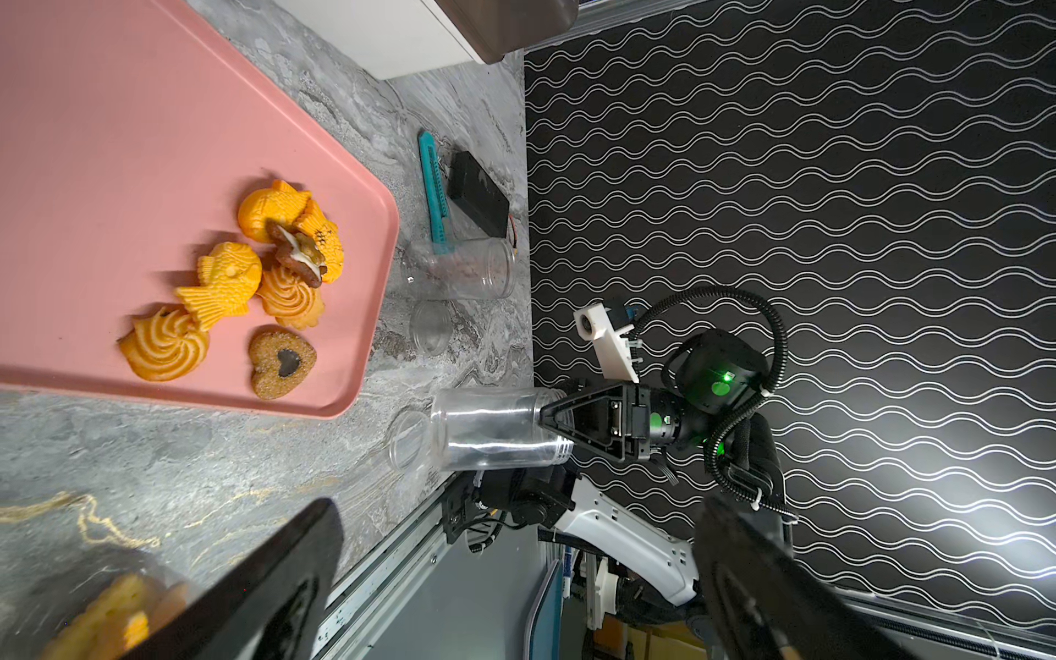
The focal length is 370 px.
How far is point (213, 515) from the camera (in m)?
0.25
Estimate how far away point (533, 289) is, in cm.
84.9
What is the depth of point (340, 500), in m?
0.35
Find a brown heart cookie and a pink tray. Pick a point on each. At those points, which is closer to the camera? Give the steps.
Brown heart cookie: pixel (280, 353), depth ≈ 28.4 cm
Pink tray: pixel (148, 127), depth ≈ 21.7 cm
Compare the depths: 21.7 < 28.4
Closer to the camera: pink tray
